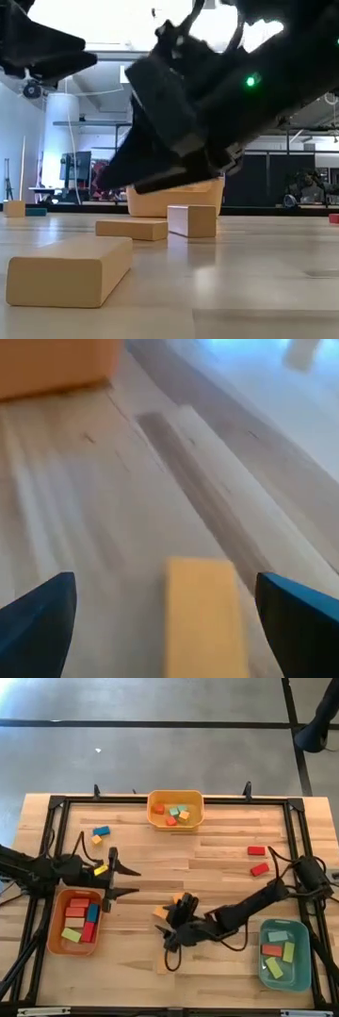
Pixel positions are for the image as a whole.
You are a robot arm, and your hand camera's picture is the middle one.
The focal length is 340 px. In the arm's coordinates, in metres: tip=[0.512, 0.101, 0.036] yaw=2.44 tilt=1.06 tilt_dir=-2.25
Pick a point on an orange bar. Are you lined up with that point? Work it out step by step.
Orange bar: at (203, 636)
Where the gripper would land if lowered straight down: (169, 621)
Gap right in the image ≈ 0.012 m
Gap up in the image ≈ -0.005 m
Image right, in the arm's axes = (cos(yaw), sin(yaw)) = (cos(2.44), sin(2.44)) = (-0.764, 0.645)
Image up, in the arm's axes = (-sin(yaw), cos(yaw)) = (-0.645, -0.764)
Move = gap right × image right + gap up × image up = 0.012 × (-0.764, 0.645) + (-0.005) × (-0.645, -0.764) = (-0.006, 0.012) m
Goal = tip + move = (0.512, 0.101) + (-0.006, 0.012) = (0.506, 0.113) m
Length of the move = √((-0.006)² + 0.012²) = 0.013 m
Lined up (within 0.02 m)? 0.013 < 0.02, so yes
